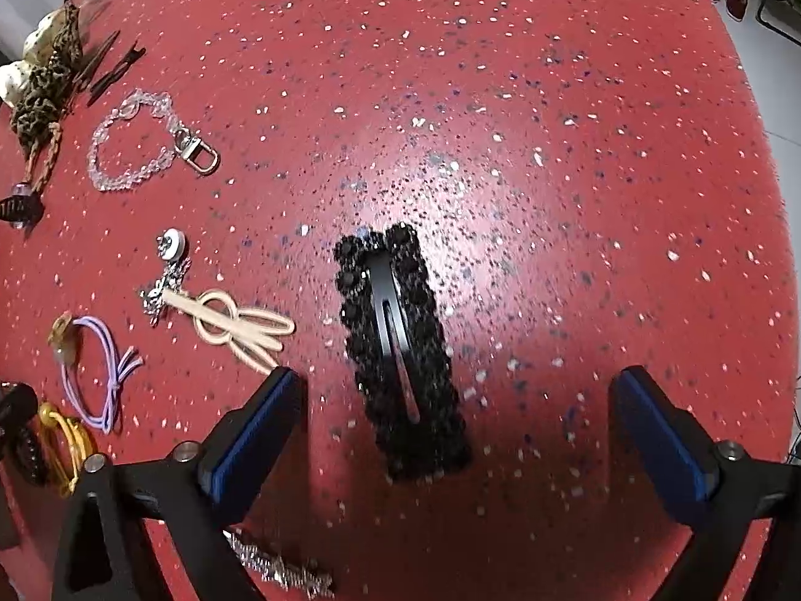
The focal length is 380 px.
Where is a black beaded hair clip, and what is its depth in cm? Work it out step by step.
Position in the image: (397, 347)
Endpoints: (356, 364), (445, 342)
Apparent span = √((445 − 356)² + (364 − 342)²) = 92 px
Actual span ≈ 2.8 cm
Distance = focal length × actual span / apparent span = 380 × 2.8 / 92 = 11.6 cm
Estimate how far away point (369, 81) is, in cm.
13.6
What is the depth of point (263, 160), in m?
0.128
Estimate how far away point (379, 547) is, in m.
0.099
